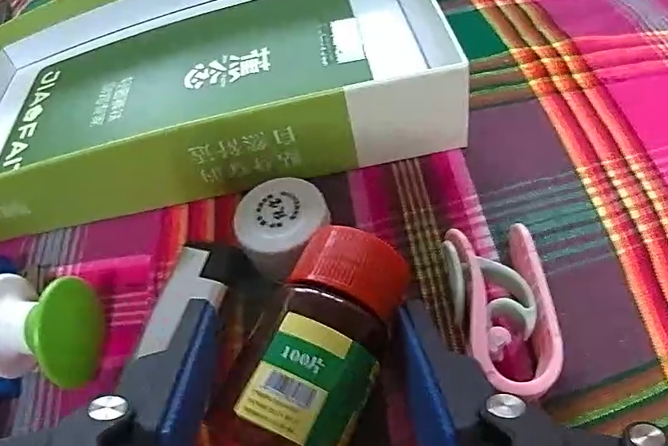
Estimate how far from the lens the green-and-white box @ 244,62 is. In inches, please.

8.3 in

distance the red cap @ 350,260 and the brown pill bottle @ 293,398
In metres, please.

0.033 m

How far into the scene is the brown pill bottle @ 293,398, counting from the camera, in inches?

3.8 in

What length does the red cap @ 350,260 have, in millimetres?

26 mm

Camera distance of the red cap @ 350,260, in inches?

4.3 in

